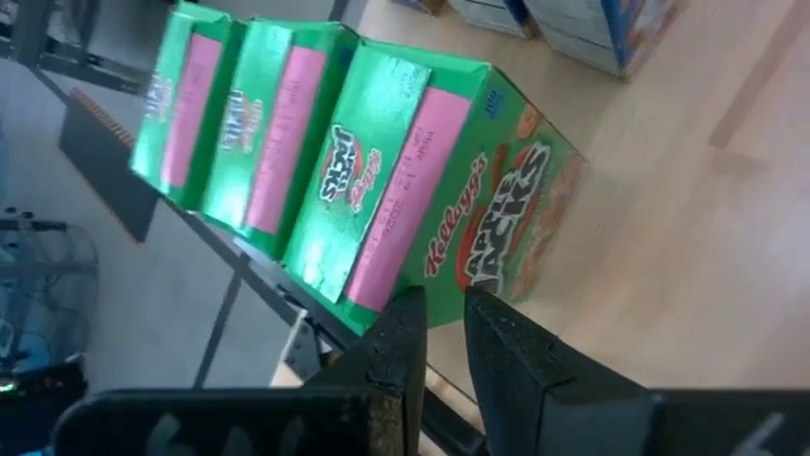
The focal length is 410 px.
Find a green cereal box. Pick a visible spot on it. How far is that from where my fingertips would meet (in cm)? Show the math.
Where the fingertips would meet: at (446, 303), depth ≈ 11.0 cm
Green cereal box: at (443, 184), depth ≈ 9.7 cm
Forward = object depth - fingertip depth = 9.7 - 11.0 = -1.3 cm
Right of the fingertips ≈ -0.2 cm
Down from the fingertips ≈ -3.0 cm
Straight-line distance = sqrt(forward^2 + right^2 + down^2) = sqrt((-1.3)^2 + (-0.2)^2 + (-3.0)^2) = 3.3 cm
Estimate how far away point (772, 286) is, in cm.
26.6
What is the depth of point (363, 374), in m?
0.062
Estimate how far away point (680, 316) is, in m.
0.292
